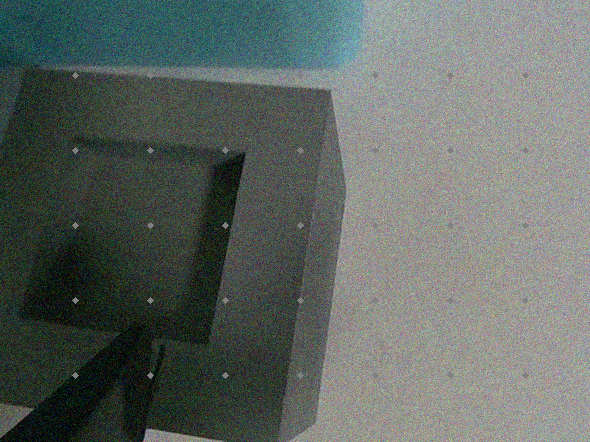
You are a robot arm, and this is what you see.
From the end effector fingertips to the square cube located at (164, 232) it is 7.2 cm.
